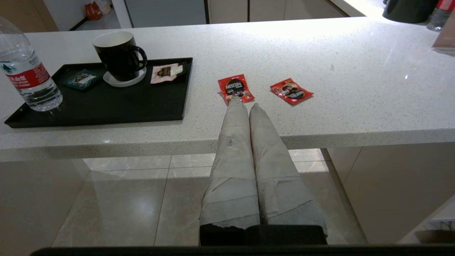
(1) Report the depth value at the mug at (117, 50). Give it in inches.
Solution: 19.8 in
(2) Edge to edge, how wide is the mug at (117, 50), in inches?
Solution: 3.4 in
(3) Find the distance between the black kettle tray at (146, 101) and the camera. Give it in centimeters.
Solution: 50.9 cm
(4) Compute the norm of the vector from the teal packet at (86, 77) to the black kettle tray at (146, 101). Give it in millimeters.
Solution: 206 mm
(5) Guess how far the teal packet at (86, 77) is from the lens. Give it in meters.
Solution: 0.578 m
